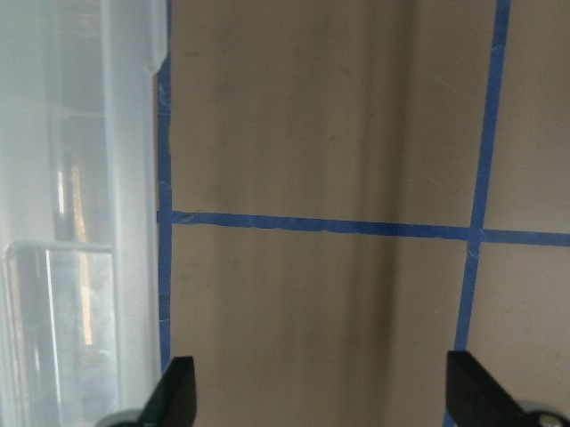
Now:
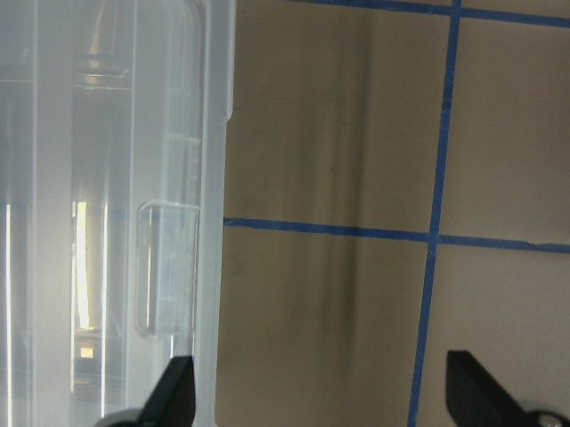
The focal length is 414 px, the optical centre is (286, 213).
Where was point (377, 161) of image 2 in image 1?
[396, 126]
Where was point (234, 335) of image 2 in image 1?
[204, 368]
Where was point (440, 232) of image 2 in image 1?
[485, 226]
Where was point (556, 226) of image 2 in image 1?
out of view
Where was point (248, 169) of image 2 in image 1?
[210, 143]
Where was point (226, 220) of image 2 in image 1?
[183, 215]
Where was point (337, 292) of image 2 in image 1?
[340, 310]
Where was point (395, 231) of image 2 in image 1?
[422, 226]
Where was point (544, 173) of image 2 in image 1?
out of view
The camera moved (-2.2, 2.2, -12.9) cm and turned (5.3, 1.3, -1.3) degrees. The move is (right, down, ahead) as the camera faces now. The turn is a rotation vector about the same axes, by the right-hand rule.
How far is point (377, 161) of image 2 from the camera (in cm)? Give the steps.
Same point in image 1: (396, 126)
Lens distortion: small
Without the rotation = (396, 126) rotated by (-5.3, -1.3, 1.3) degrees = (386, 168)
Disparity in x = 386 - 377 = 9 px, too small to triangulate
Depth ~ 43.9 cm
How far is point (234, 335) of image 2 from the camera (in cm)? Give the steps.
Same point in image 1: (204, 368)
Lens distortion: small
Without the rotation = (204, 368) rotated by (-5.3, -1.3, 1.3) degrees = (187, 412)
Disparity in y = 412 - 335 = 77 px
Pixels from centre = 412 - 213 = 199 px
Depth = (focal length * move down - pixels from centre * move ahead) / disparity = (414 * 2.2 - 199 * (-12.9)) / 77 = (910.8 - (-2567.1)) / 77 = 3477.9 / 77 = 45.2 cm
